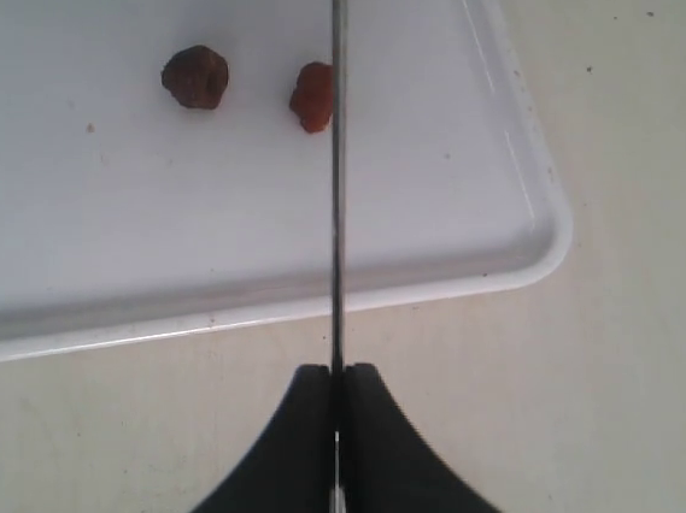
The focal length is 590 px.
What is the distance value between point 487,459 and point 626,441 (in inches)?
2.02

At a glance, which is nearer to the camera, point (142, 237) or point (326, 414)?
point (326, 414)

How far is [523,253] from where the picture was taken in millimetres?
232

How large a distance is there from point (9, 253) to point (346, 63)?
0.153 meters

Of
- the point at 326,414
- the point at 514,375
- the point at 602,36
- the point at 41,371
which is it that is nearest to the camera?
the point at 326,414

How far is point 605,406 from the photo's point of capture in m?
0.218

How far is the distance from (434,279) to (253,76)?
11.4 centimetres

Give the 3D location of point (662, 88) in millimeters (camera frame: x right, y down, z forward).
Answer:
(146, -77, 277)

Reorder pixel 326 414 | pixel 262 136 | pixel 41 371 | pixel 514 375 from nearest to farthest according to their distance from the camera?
pixel 326 414 → pixel 41 371 → pixel 514 375 → pixel 262 136

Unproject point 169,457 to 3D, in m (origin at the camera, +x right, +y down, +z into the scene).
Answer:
(-0.056, 0.065, 0.193)

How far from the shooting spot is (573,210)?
0.810 feet

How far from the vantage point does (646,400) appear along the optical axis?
221 mm

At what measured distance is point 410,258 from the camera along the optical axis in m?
0.228

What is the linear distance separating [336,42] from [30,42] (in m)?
0.127

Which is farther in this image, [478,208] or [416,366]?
[478,208]

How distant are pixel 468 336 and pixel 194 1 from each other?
18.4cm

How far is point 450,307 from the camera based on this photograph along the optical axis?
22.4cm

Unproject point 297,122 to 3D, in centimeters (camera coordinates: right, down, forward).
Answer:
(-1.9, -5.6, 24.4)

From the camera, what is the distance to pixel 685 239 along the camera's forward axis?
248mm

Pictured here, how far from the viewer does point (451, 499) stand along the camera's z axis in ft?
0.239

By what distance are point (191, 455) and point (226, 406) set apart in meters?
0.019

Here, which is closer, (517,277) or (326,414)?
(326,414)

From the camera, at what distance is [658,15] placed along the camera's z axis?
0.294 metres
